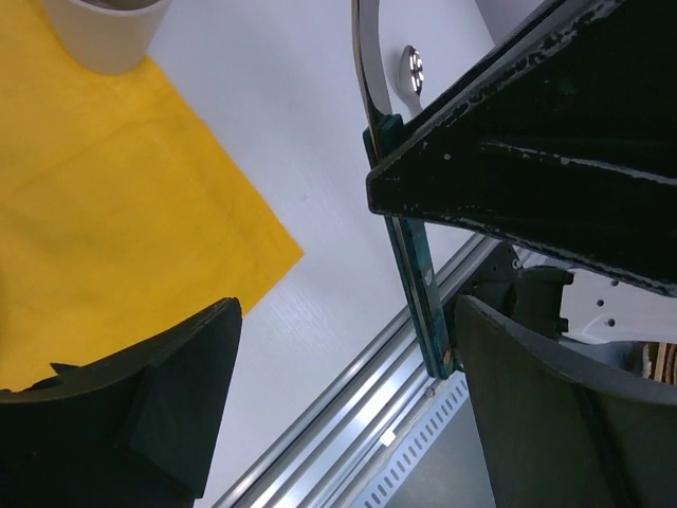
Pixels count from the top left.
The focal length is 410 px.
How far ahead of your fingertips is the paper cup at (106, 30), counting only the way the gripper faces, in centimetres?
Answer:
18.3 cm
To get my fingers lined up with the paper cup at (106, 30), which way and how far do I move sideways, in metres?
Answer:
0.148 m to the left
